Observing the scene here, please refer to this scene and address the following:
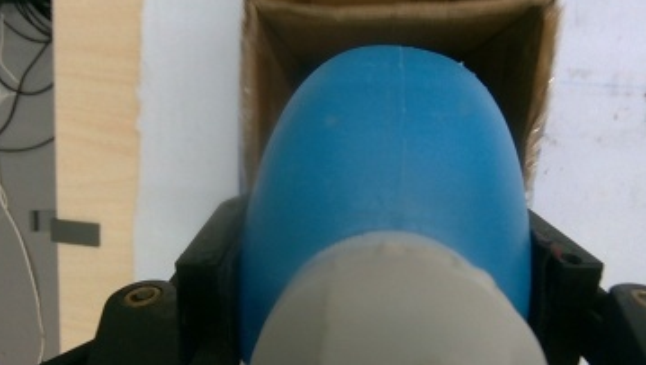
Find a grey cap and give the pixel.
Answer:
(393, 324)

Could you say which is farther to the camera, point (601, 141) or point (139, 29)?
point (139, 29)

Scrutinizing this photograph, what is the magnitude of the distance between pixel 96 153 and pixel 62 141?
0.03 meters

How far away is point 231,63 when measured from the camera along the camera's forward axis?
28.4 cm

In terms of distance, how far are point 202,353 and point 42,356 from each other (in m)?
1.23

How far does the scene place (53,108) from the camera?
3.024ft

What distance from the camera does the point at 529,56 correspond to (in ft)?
0.42

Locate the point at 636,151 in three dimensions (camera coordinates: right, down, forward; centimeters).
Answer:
(22.6, -2.2, 27.8)

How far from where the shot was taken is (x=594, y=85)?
0.28 meters

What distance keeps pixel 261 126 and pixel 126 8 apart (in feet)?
0.75

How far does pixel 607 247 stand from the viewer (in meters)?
0.29

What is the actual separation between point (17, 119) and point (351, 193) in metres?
1.14

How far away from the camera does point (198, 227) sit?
300 mm

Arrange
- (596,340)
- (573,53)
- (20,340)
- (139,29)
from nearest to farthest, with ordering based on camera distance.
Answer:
(596,340) < (573,53) < (139,29) < (20,340)

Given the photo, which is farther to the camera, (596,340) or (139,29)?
(139,29)

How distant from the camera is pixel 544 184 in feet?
0.94

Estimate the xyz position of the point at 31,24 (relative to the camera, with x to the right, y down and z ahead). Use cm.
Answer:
(-66.7, -36.2, 90.1)

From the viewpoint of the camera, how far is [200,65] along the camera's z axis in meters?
0.29
